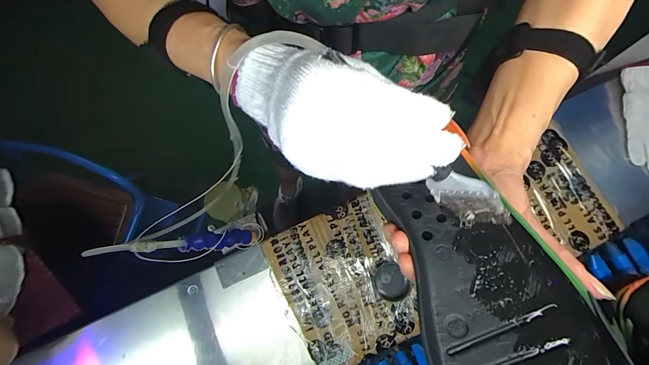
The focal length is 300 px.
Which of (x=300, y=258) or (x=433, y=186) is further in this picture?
(x=300, y=258)

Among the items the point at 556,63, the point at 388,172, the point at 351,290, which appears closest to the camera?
the point at 388,172

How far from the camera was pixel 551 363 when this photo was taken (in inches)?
6.90

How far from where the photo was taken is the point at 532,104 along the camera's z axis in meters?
0.254

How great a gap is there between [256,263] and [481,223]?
15.57 inches

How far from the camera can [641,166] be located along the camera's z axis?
21.07 inches

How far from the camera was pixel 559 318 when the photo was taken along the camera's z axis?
0.604ft

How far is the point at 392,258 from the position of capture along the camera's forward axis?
51.5 cm

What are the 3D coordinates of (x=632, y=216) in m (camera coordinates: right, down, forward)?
(0.529, 0.058, 0.522)

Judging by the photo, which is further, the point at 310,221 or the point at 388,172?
the point at 310,221

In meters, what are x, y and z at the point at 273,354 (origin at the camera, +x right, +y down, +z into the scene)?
(-0.084, 0.284, 0.502)

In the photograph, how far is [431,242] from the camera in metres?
0.224

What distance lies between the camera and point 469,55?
1.189ft

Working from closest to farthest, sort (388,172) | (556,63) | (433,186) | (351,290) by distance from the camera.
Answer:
(388,172)
(433,186)
(556,63)
(351,290)

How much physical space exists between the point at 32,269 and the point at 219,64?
62.6 cm

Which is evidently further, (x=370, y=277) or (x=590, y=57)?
(x=370, y=277)

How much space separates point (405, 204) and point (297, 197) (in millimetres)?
1060

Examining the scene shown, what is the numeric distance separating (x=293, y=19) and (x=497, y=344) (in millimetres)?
287

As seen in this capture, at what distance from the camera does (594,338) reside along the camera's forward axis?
17.1 centimetres

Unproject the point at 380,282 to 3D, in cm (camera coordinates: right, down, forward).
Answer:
(9.3, 16.7, 50.8)

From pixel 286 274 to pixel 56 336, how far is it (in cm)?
55.3

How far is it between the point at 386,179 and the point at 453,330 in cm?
10.7

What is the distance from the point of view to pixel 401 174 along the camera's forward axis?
7.74 inches
